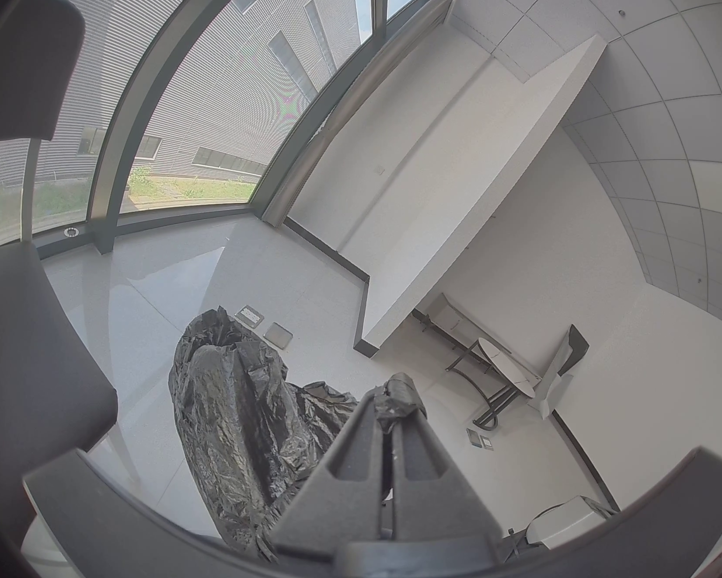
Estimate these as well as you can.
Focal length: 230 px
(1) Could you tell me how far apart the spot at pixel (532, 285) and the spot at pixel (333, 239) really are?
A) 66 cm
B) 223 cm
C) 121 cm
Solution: B)
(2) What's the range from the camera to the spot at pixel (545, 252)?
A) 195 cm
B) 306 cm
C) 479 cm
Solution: A)
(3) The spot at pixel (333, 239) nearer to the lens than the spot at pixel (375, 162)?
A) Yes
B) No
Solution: B)
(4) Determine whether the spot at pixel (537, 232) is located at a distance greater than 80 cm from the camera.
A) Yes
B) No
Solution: A)
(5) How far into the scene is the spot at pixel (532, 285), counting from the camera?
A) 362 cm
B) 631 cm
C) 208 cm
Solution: C)
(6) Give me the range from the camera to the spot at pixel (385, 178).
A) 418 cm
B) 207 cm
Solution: B)
